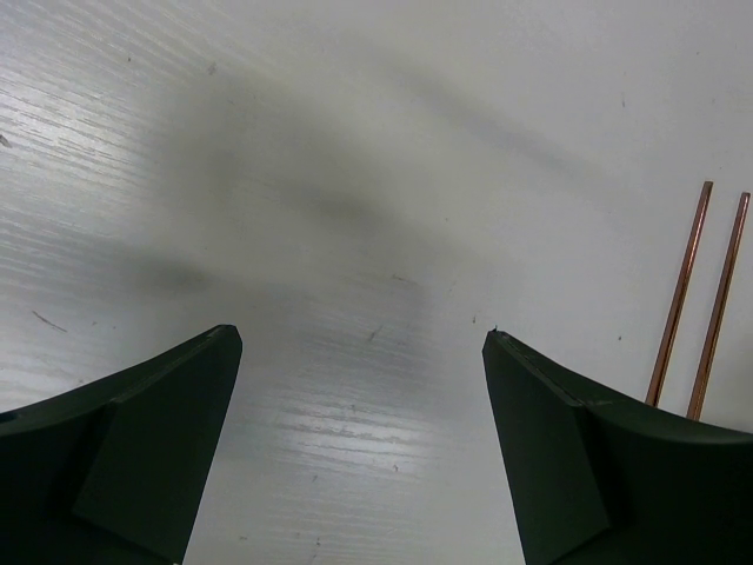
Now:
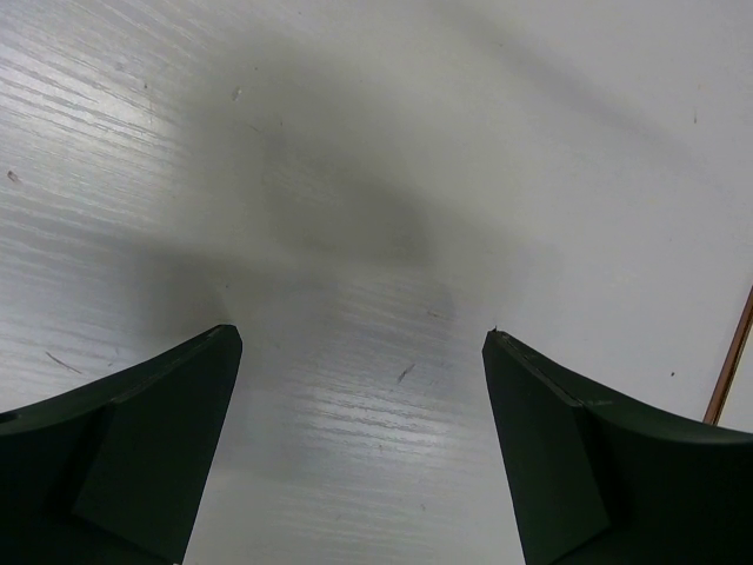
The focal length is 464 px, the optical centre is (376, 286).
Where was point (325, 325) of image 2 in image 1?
[298, 286]
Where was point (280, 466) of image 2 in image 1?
[259, 425]
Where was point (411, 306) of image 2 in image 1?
[377, 269]
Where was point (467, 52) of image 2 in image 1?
[420, 37]
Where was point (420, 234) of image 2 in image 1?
[384, 202]
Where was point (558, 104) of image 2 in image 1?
[502, 85]
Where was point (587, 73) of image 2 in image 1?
[527, 58]
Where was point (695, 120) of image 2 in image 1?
[624, 103]
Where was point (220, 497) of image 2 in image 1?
hidden
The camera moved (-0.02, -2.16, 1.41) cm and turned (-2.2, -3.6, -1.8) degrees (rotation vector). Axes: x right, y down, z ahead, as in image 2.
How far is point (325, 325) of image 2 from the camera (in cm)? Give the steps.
In image 1: (298, 286)
Lens distortion: small
With the camera's turn undone = (298, 286) rotated by (2.2, 3.6, 1.8) degrees = (328, 266)
Disparity in y = 266 − 325 = -59 px
Pixels from centre = 266 − 286 = -20 px
Depth = (focal length × move down − pixels from centre × move ahead) / disparity = (464 × (-2.16) − (-20) × 1.41) / (-59) = (-1002.24 − (-28.2)) / (-59) = -974.04 / (-59) = 16.5 cm
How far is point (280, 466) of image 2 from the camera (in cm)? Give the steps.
In image 1: (259, 425)
Lens distortion: small
With the camera's turn undone = (259, 425) rotated by (2.2, 3.6, 1.8) degrees = (287, 401)
Disparity in y = 401 − 466 = -65 px
Pixels from centre = 401 − 286 = 115 px
Depth = (focal length × move down − pixels from centre × move ahead) / disparity = (464 × (-2.16) − 115 × 1.41) / (-65) = (-1002.24 − 162.15) / (-65) = -1164.39 / (-65) = 17.9 cm
